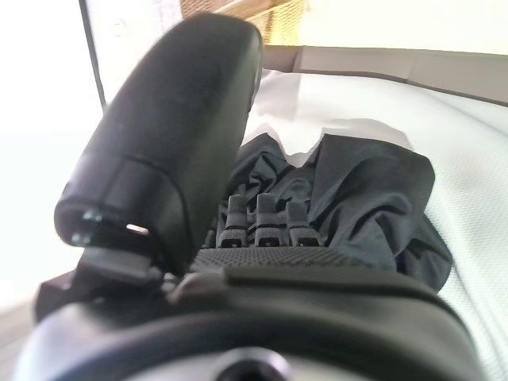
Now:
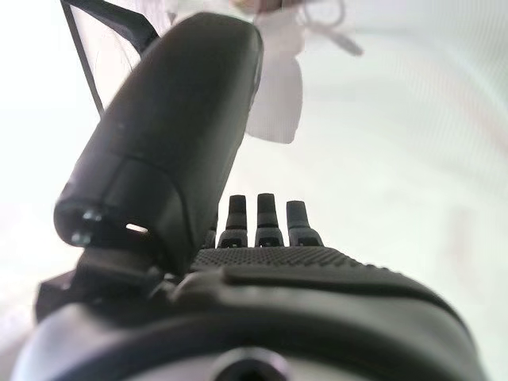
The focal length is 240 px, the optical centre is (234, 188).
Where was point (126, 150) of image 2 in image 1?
on the gripper
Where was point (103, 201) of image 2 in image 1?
on the gripper
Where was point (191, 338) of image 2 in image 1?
on the gripper
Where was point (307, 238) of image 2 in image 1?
on the gripper
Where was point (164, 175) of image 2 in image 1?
on the gripper
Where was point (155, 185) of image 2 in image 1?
on the gripper
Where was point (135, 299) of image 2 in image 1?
on the gripper
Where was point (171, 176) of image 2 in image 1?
on the gripper
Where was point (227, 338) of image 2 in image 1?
on the gripper
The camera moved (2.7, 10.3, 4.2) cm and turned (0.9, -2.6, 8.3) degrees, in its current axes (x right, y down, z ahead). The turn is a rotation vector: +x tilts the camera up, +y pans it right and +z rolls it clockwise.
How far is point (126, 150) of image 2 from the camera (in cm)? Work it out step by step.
In image 1: it moves with the camera, so can't triangulate
Depth ≈ 5.0 cm
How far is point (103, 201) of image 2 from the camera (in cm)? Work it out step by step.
In image 1: it moves with the camera, so can't triangulate
Depth ≈ 4.6 cm
